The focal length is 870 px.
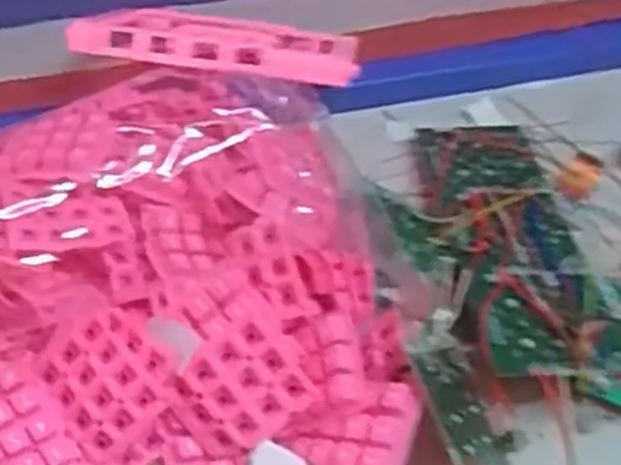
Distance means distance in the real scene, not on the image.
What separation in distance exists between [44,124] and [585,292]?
292 millimetres

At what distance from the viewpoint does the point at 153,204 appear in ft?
1.43

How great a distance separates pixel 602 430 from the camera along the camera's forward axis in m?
0.46

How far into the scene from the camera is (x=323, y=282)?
43.9 cm

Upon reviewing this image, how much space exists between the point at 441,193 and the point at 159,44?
0.19m

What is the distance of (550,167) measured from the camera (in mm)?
581

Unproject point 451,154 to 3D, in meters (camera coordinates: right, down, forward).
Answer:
(0.084, -0.047, 0.580)

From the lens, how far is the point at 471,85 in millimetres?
655

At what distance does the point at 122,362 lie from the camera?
38.0cm

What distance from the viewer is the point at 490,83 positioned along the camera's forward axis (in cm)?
66.0

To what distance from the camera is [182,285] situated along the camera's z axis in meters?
0.40

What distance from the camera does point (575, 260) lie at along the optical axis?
1.667 feet

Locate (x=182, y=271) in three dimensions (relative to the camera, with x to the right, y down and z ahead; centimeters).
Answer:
(-6.2, 1.9, 42.1)

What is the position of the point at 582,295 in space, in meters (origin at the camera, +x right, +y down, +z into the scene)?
(0.136, 0.034, 0.481)
